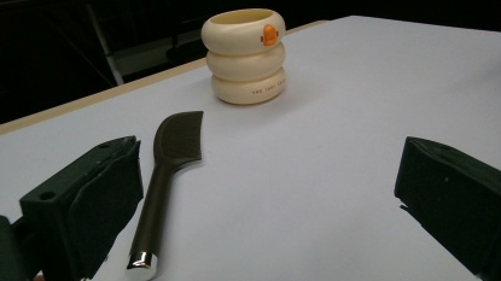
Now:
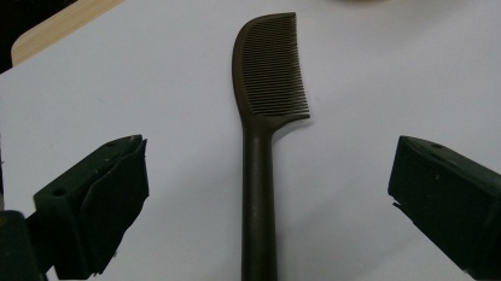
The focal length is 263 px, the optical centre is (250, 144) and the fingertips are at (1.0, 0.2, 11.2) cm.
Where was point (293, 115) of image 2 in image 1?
[192, 157]
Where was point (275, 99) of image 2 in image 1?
[182, 149]
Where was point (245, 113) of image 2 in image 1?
[159, 157]
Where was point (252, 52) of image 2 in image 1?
[172, 127]
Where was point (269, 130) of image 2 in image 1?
[173, 166]
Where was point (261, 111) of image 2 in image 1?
[170, 155]
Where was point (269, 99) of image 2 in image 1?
[178, 149]
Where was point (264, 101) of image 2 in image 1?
[174, 150]
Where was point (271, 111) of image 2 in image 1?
[177, 154]
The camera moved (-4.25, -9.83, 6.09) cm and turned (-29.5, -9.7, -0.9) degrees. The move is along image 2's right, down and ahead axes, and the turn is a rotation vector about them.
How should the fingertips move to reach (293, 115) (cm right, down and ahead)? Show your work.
In image 1: (192, 157)
Lens distortion: small
With the camera's turn undone = (192, 157) rotated by (29.5, 9.7, 0.9) degrees = (235, 12)
Shift in y = 12 − 115 = -103 px
Pixels from centre = 12 − 144 = -132 px
Depth = (focal length × move down − pixels from centre × move ahead) / shift = (263 × (-9.83) − (-132) × 6.09) / (-103) = (-2585.29 − (-803.88)) / (-103) = -1781.41 / (-103) = 17.3 cm
Right of the camera = (x − centre x) × depth / focal length = (293 − 250) × 17.3 / 263 = 2.8 cm
Down from the camera = (y − centre y) × depth / focal length = (115 − 144) × 17.3 / 263 = -1.9 cm
Offset = (right, down, depth) − fingertips = (2.8, -1.9, 17.3) − (1.0, 0.2, 11.2) = (1.8, -2.1, 6.1) cm
Would the fingertips close on that exact spot? no
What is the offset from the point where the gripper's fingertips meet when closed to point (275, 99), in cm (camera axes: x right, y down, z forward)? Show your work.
In image 1: (182, 149)
Lens distortion: small
With the camera's turn undone = (182, 149) rotated by (29.5, 9.7, 0.9) degrees = (224, 3)
Shift in y = 3 − 99 = -96 px
Pixels from centre = 3 − 144 = -141 px
Depth = (focal length × move down − pixels from centre × move ahead) / shift = (263 × (-9.83) − (-141) × 6.09) / (-96) = (-2585.29 − (-858.69)) / (-96) = -1726.6 / (-96) = 18.0 cm
Right of the camera = (x − centre x) × depth / focal length = (275 − 250) × 18.0 / 263 = 1.7 cm
Down from the camera = (y − centre y) × depth / focal length = (99 − 144) × 18.0 / 263 = -3.1 cm
Offset = (right, down, depth) − fingertips = (1.7, -3.1, 18.0) − (1.0, 0.2, 11.2) = (0.7, -3.3, 6.8) cm
Would the fingertips close on that exact spot? no
